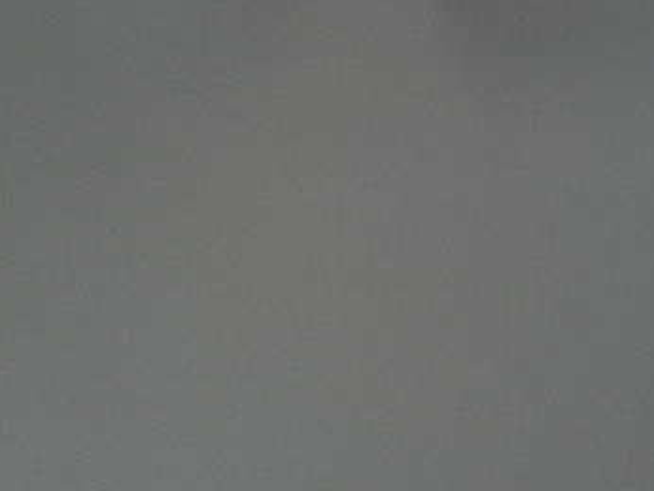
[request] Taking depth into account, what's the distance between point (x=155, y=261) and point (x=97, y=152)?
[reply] 5 cm
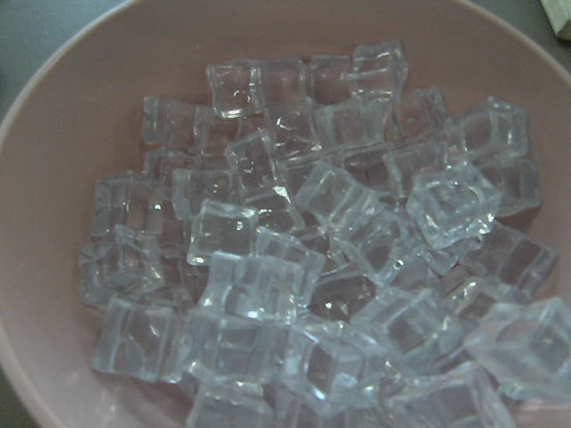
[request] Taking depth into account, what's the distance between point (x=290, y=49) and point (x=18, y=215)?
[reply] 14 cm
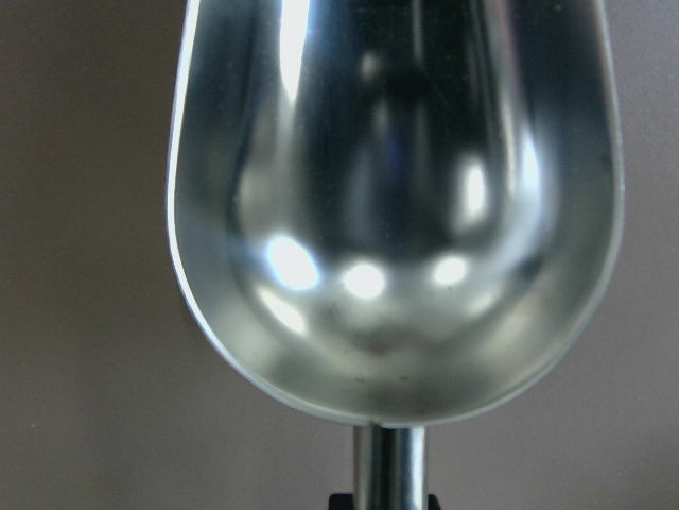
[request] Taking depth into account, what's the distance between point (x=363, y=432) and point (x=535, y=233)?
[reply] 7 cm
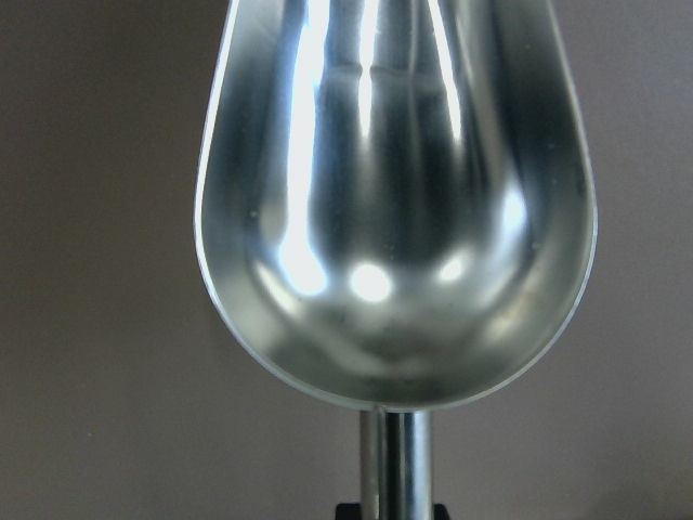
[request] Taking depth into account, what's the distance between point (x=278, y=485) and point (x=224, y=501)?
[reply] 3 cm
